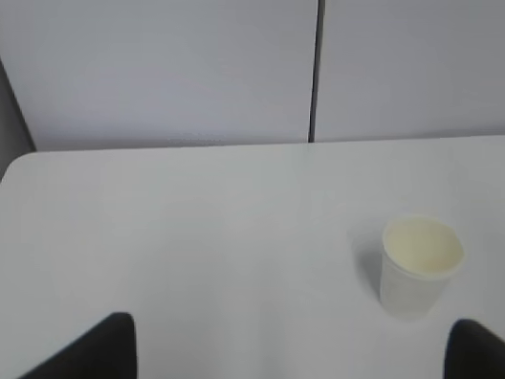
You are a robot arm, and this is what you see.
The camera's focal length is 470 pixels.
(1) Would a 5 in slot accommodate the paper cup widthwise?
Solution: Yes.
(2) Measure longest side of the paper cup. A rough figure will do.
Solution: 4 in.
